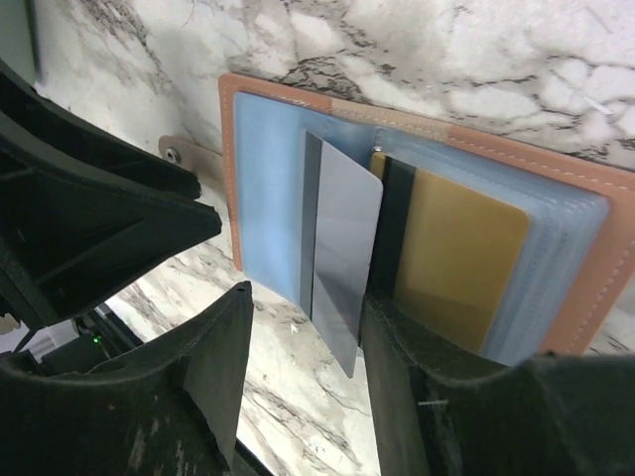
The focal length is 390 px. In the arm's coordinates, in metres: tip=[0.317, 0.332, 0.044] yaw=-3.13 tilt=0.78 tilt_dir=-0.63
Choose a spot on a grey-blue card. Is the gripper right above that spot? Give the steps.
Grey-blue card: at (342, 233)
Where the gripper would land: (327, 277)
Offset right in the picture ≈ 0.008 m
Offset up in the picture ≈ 0.022 m
Picture right, in the arm's axes = (cos(yaw), sin(yaw)) = (cos(-3.13), sin(-3.13)) = (-1.000, -0.012)
Picture up, in the arm's axes = (-sin(yaw), cos(yaw)) = (0.012, -1.000)
Move = offset right * picture right + offset up * picture up = 0.008 * (-1.000, -0.012) + 0.022 * (0.012, -1.000) = (-0.008, -0.022) m
Target = tip + move = (0.317, 0.332) + (-0.008, -0.022) = (0.309, 0.310) m
Length of the move = sqrt((-0.008)^2 + (-0.022)^2) = 0.023 m
Lined up (within 0.02 m)? 0.023 >= 0.02, so no
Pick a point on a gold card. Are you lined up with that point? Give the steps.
Gold card: at (461, 258)
Where the gripper would land: (327, 277)
Offset right in the picture ≈ 0.053 m
Offset up in the picture ≈ 0.027 m
Picture right, in the arm's axes = (cos(yaw), sin(yaw)) = (cos(-3.13), sin(-3.13)) = (-1.000, -0.012)
Picture up, in the arm's axes = (-sin(yaw), cos(yaw)) = (0.012, -1.000)
Move = offset right * picture right + offset up * picture up = 0.053 * (-1.000, -0.012) + 0.027 * (0.012, -1.000) = (-0.053, -0.028) m
Target = tip + move = (0.317, 0.332) + (-0.053, -0.028) = (0.264, 0.304) m
Length of the move = sqrt((-0.053)^2 + (-0.028)^2) = 0.060 m
Lined up (within 0.02 m)? 0.060 >= 0.02, so no
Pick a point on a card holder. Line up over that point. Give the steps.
Card holder: at (585, 223)
Where the gripper would land: (327, 277)
Offset right in the picture ≈ 0.081 m
Offset up in the picture ≈ 0.043 m
Picture right, in the arm's axes = (cos(yaw), sin(yaw)) = (cos(-3.13), sin(-3.13)) = (-1.000, -0.012)
Picture up, in the arm's axes = (-sin(yaw), cos(yaw)) = (0.012, -1.000)
Move = offset right * picture right + offset up * picture up = 0.081 * (-1.000, -0.012) + 0.043 * (0.012, -1.000) = (-0.080, -0.044) m
Target = tip + move = (0.317, 0.332) + (-0.080, -0.044) = (0.237, 0.288) m
Length of the move = sqrt((-0.080)^2 + (-0.044)^2) = 0.091 m
Already lined up (within 0.02 m)? 0.091 >= 0.02, so no
